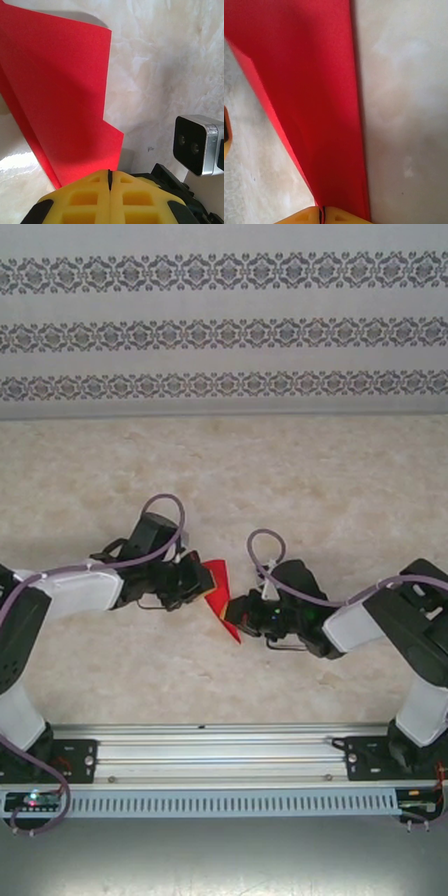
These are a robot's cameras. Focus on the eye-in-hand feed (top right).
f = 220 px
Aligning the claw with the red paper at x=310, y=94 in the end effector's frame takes 0.005 meters left and 0.048 meters up.
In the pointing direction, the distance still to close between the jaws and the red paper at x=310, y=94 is 0.020 meters.
